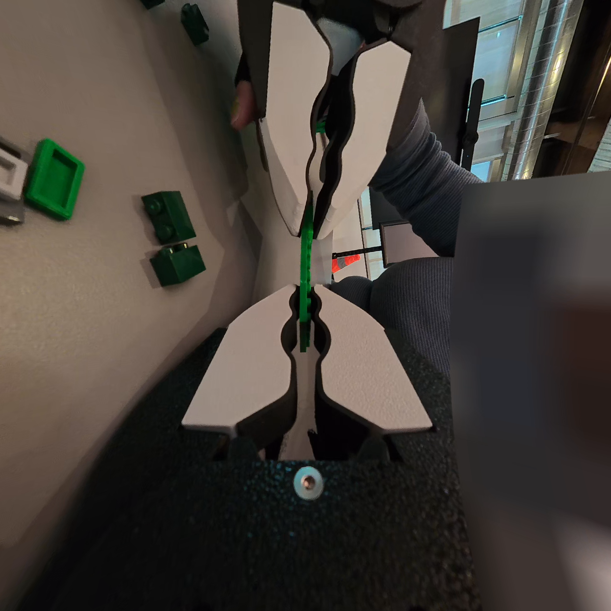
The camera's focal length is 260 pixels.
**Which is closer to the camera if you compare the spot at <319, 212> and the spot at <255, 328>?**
The spot at <255, 328>.

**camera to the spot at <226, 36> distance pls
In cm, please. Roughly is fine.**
16 cm.

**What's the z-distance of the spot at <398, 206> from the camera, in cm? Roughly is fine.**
39 cm.

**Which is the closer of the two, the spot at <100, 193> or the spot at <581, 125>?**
The spot at <100, 193>.

